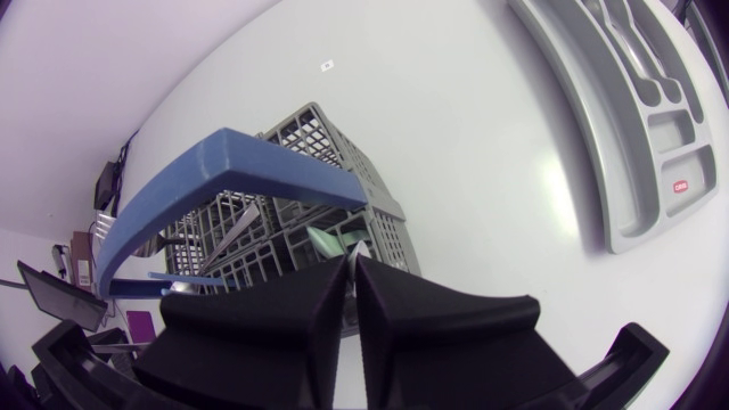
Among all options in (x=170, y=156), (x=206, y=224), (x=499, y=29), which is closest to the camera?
(x=206, y=224)

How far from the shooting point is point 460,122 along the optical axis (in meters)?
0.24

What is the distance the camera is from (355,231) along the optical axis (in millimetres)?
136

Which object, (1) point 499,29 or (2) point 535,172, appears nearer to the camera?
(2) point 535,172

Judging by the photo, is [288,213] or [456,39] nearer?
[288,213]

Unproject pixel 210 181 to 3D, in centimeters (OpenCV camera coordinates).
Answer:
(-4.1, -0.3, 6.5)

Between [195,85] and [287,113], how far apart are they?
0.34m

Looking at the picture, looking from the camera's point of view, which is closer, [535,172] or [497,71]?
[535,172]

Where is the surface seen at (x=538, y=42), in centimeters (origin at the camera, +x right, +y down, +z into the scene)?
(21.6, -17.5, 20.8)

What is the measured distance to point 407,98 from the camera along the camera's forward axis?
0.27 metres

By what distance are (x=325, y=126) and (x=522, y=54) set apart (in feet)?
0.84

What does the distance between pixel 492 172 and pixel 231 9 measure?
57.8 centimetres

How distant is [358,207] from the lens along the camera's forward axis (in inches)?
5.13

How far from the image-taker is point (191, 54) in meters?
0.48

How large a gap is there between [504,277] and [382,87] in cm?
24.4

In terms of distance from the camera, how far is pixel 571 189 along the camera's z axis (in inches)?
7.33

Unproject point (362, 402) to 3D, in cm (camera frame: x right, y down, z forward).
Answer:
(1.0, 24.0, 22.3)

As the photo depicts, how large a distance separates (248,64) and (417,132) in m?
0.34

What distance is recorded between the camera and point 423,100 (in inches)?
10.38

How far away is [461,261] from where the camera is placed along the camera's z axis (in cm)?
22.1

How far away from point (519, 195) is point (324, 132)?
0.614 feet

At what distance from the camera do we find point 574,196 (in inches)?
7.24

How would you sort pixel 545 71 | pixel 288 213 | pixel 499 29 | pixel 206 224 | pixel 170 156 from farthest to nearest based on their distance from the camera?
pixel 170 156 > pixel 499 29 > pixel 545 71 > pixel 206 224 > pixel 288 213
